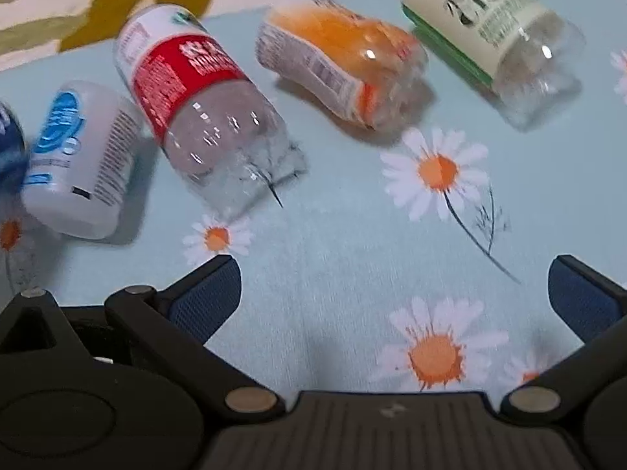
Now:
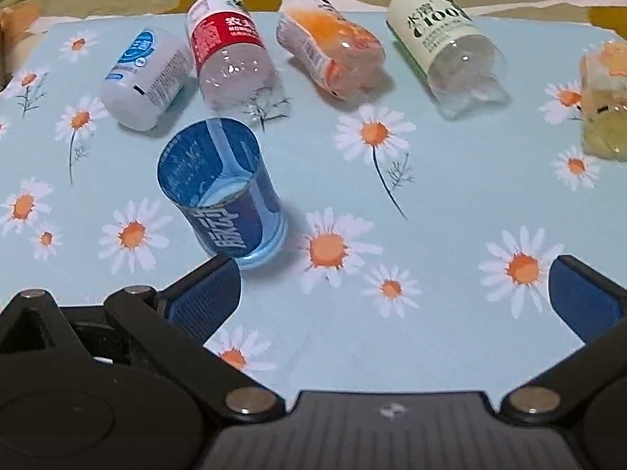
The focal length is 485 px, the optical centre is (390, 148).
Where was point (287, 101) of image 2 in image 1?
[296, 148]
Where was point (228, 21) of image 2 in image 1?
[186, 51]
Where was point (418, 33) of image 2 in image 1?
[467, 19]
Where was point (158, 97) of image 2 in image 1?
[110, 191]
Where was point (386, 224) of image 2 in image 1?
[499, 299]
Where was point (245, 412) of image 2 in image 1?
on the gripper
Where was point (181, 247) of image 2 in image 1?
hidden
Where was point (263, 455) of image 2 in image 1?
on the gripper
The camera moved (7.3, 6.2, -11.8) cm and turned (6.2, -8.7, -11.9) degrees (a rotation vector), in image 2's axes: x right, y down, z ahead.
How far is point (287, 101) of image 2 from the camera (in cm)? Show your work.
Match in image 1: (296, 148)
Lens distortion: small
Corrected for the turn = (296, 148) rotated by (-6.2, 8.7, 11.9) degrees = (367, 188)
Shift in y = 188 - 101 = 87 px
Pixels from centre = 188 - 148 = 40 px
Depth = (focal length * move down - pixels from centre * move ahead) / shift = (485 * 6.2 - 40 * (-11.8)) / 87 = (3007 - (-472)) / 87 = 3479 / 87 = 40.0 cm
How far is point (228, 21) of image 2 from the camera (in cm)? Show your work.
Match in image 1: (186, 51)
Lens distortion: too large to triangulate
Depth by eye ~ 37.5 cm
